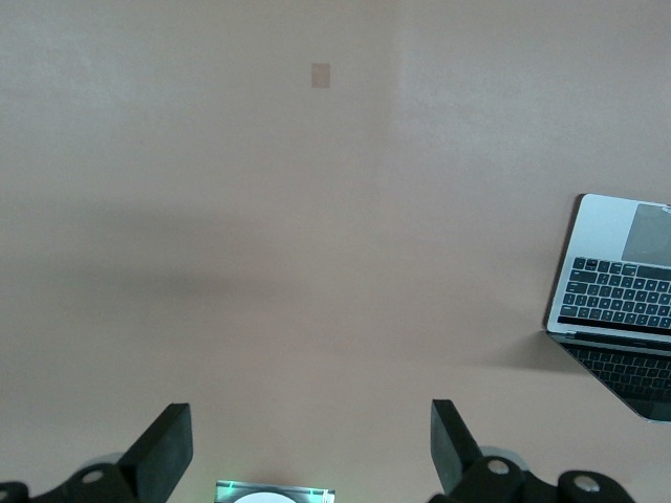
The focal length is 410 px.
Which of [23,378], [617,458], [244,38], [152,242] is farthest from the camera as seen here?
[617,458]

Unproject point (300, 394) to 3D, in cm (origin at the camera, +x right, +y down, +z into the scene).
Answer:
(-5.9, 21.4, 62.8)

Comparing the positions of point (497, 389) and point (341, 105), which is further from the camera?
point (497, 389)

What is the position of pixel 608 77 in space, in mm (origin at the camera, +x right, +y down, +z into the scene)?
(356, -236, 530)

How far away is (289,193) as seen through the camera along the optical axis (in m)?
0.554

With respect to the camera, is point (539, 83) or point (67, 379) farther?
point (67, 379)

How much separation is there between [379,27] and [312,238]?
28.4 cm

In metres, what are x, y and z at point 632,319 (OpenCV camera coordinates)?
(0.446, 0.096, 0.611)

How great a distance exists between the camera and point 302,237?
56.9 centimetres

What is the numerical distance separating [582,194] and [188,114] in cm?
54.8

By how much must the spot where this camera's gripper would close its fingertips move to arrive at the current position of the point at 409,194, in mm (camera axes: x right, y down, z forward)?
(108, -147, 395)

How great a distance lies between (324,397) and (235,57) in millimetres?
499

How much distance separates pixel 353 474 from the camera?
0.667 meters

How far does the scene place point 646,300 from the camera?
0.604 meters

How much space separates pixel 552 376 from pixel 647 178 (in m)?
0.322

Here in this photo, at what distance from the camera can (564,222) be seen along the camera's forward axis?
0.576m

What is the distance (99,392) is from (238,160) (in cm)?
41.6

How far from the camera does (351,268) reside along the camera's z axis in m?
0.582

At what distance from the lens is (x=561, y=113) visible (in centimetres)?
54.0

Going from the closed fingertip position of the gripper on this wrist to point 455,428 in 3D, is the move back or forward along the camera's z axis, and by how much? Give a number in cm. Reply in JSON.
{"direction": "back", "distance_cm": 3.9}

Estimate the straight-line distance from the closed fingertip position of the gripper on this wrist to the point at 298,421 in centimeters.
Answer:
51.9

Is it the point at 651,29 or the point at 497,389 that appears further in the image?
the point at 497,389

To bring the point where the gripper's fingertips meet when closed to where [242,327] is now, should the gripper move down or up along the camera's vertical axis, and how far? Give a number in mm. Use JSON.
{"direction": "down", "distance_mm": 43}

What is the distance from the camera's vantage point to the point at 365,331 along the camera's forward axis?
23.86 inches

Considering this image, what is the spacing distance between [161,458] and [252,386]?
52.2 centimetres

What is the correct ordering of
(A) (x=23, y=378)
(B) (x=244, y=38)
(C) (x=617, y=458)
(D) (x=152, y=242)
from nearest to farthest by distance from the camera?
(B) (x=244, y=38), (D) (x=152, y=242), (A) (x=23, y=378), (C) (x=617, y=458)

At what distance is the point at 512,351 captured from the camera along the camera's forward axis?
0.622 metres
